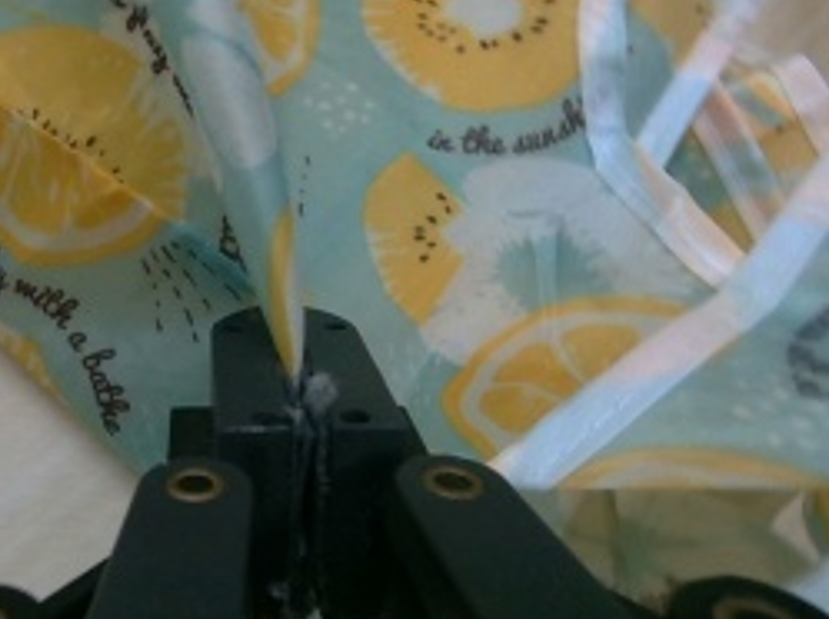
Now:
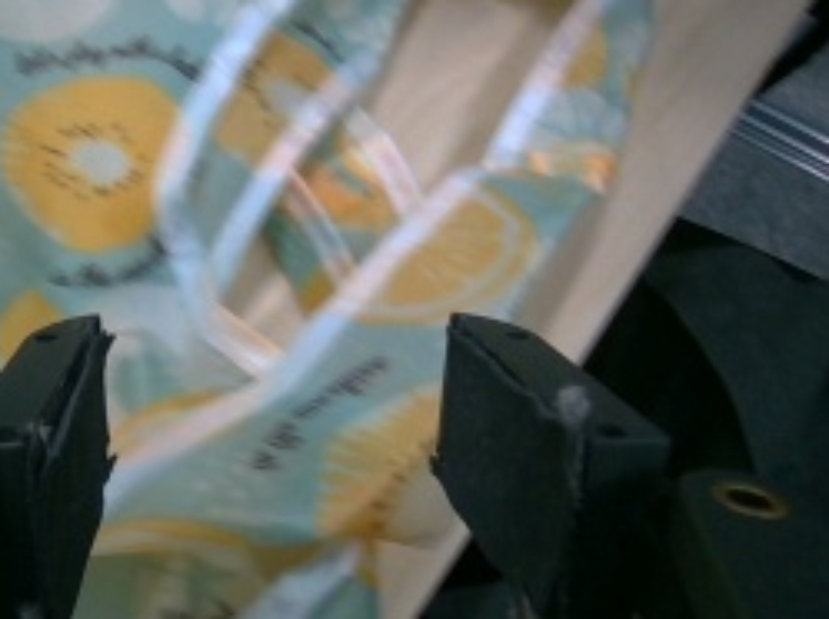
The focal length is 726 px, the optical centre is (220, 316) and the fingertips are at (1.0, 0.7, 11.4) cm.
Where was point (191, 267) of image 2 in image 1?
[615, 147]
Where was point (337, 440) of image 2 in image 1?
out of view
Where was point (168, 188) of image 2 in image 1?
[587, 37]
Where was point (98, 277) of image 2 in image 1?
[489, 144]
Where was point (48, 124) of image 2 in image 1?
out of view
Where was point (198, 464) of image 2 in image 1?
[716, 385]
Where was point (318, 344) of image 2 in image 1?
[800, 254]
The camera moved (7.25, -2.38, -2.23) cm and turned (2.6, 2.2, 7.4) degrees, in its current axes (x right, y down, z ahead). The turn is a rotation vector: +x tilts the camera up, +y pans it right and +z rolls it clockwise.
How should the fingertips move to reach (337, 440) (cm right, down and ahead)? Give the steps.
Match in image 1: out of view, so can't triangulate
Depth ≈ 12.7 cm
Right of the camera = (x − centre x) × depth / focal length = (337 − 220) × 12.7 / 726 = 2.0 cm
Down from the camera = (y − centre y) × depth / focal length = (440 − 316) × 12.7 / 726 = 2.2 cm
From the fingertips = (right, down, depth) − fingertips = (2.0, 2.2, 12.7) − (1.0, 0.7, 11.4) = (1.0, 1.5, 1.3) cm
If I closed now, would that point be between the fingertips? maybe
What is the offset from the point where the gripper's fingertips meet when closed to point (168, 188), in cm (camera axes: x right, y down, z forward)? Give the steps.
Match in image 1: (587, 37)
Lens distortion: small
Corrected for the turn = (587, 37) rotated by (-2.6, -2.2, -7.4) degrees = (512, 37)
Disparity in x = 512 − 168 = 344 px
Pixels from centre = 512 − 220 = 292 px
Depth = (focal length × move right − pixels from centre × move ahead) / disparity = (726 × 7.25 − 292 × (-2.23)) / 344 = (5263.5 − (-651.16)) / 344 = 5914.66 / 344 = 17.2 cm
Right of the camera = (x − centre x) × depth / focal length = (168 − 220) × 17.2 / 726 = -1.2 cm
Down from the camera = (y − centre y) × depth / focal length = (188 − 316) × 17.2 / 726 = -3.0 cm
From the fingertips = (right, down, depth) − fingertips = (-1.2, -3.0, 17.2) − (1.0, 0.7, 11.4) = (-2.2, -3.7, 5.8) cm
If I closed now, would that point be between the fingertips? no
